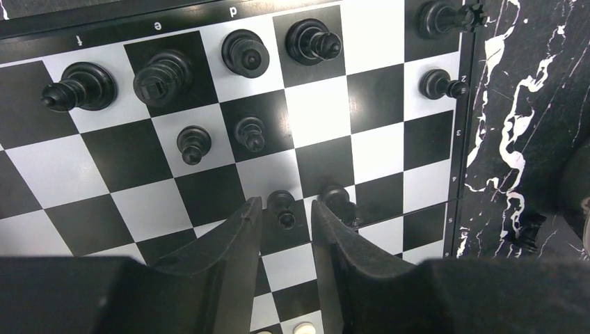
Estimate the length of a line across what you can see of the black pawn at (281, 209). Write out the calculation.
True size ≈ 2.0 cm
Endpoints: (280, 190), (282, 226)
Size in the image = √((282 - 280)² + (226 - 190)²) = 36 px
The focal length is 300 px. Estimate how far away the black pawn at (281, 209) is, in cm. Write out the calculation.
Distance from the camera = focal length · true size / size in the image = 300 · 2.0 / 36 = 16.7 cm
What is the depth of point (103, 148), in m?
0.138
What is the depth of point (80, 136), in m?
0.134
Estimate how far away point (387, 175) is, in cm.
18.0
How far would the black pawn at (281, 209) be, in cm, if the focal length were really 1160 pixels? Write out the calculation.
Distance from the camera = focal length · true size / size in the image = 1160 · 2.0 / 36 = 64.4 cm
